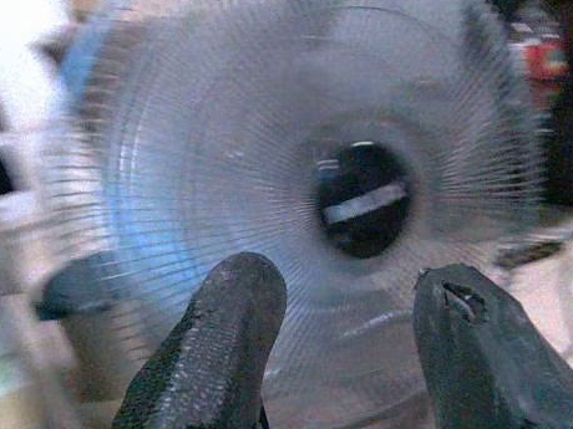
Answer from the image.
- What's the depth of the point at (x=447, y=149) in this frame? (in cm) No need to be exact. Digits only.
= 43
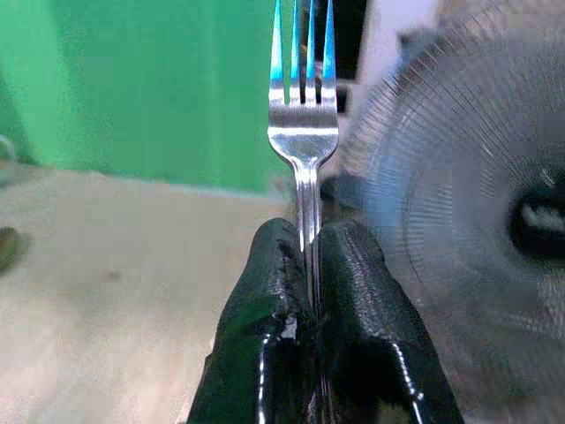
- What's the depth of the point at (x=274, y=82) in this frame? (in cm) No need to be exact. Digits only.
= 13
